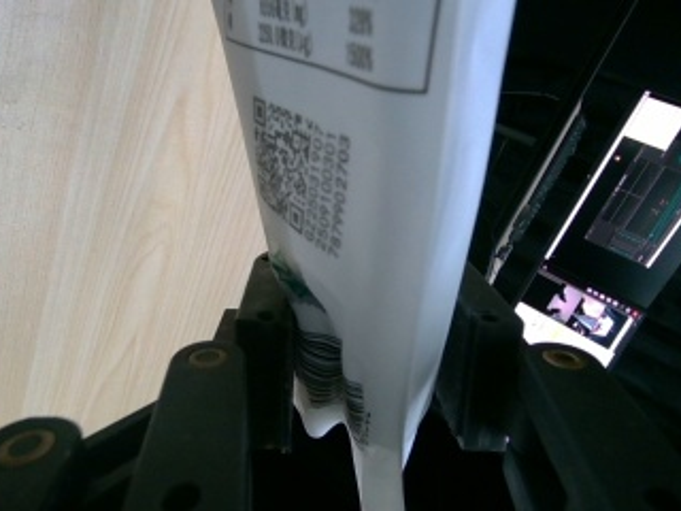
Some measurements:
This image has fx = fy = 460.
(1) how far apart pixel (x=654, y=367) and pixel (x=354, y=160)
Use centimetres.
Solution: ~180.9 cm
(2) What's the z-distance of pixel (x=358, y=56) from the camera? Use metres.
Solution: ~0.053 m
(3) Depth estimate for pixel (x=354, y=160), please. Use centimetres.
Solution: ~6.0 cm
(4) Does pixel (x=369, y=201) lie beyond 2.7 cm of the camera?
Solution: yes
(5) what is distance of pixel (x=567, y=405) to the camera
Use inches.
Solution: ~2.5 in
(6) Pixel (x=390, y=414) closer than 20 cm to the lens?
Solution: yes
